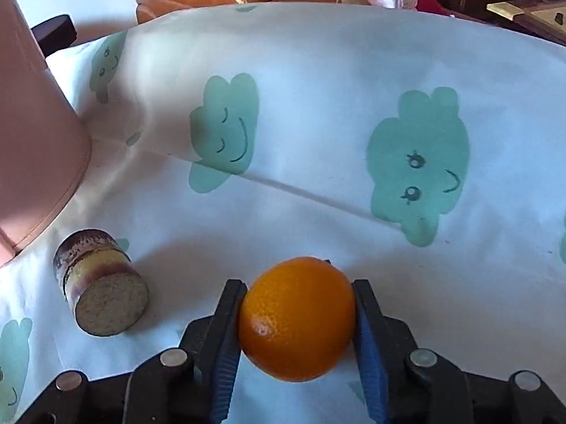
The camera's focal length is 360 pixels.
Q: If the wrist camera were rolled a half turn about its viewing axis before the shot, which side of the little layered cylinder @ (102, 292) would the orange @ (298, 318) appear on, left or right?
A: left
Q: A lid slides in horizontally and hides the orange @ (298, 318) only after hiding the little layered cylinder @ (102, 292). From which side of the image does it enter: right or left?
A: left
